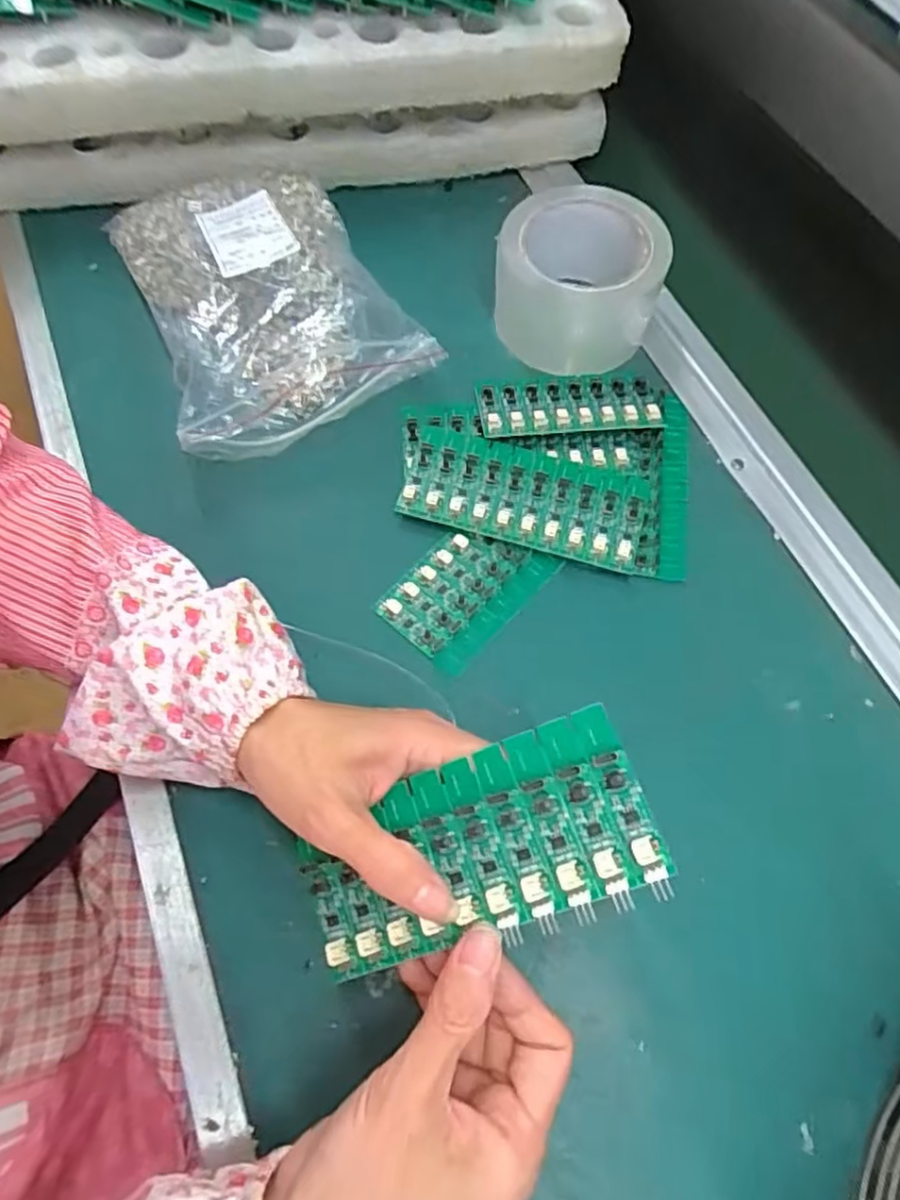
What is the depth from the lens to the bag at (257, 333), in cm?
43.3
